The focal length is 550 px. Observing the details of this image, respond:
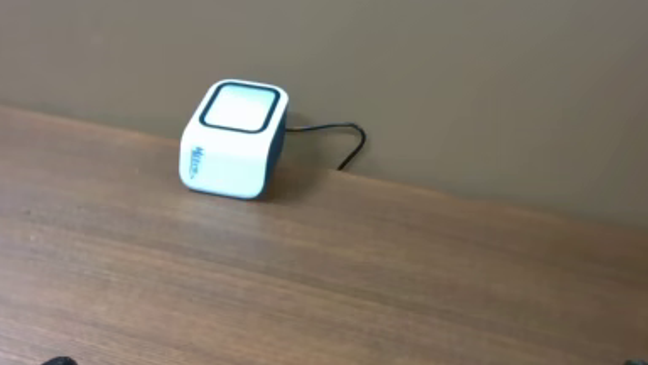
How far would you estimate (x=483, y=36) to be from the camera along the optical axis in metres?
0.57

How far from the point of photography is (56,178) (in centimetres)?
56.1

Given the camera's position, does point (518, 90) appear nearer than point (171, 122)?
Yes

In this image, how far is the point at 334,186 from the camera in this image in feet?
2.00

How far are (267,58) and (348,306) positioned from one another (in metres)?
0.33

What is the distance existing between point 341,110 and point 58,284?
35.2cm

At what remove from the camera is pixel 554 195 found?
615 mm

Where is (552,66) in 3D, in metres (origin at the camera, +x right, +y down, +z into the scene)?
(0.240, -0.121, 0.561)

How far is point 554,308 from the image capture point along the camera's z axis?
0.44 metres

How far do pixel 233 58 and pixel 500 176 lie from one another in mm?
339

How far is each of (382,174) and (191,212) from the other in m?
0.24

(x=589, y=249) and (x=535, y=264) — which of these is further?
(x=589, y=249)

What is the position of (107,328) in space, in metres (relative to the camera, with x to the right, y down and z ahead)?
(-0.145, 0.098, 0.373)

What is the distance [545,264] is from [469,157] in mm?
165

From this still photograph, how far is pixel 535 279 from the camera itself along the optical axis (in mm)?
479

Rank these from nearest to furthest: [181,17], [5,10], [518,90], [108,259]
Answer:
[108,259], [518,90], [181,17], [5,10]

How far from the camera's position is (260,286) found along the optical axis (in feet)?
1.42

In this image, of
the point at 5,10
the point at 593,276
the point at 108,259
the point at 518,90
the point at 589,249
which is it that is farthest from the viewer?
the point at 5,10

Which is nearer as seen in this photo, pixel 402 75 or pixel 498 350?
pixel 498 350

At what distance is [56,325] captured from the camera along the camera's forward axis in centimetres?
37.2

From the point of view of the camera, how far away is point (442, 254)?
0.50 metres

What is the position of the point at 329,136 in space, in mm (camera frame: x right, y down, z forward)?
(8, -55, 655)

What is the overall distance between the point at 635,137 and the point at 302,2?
38.7cm
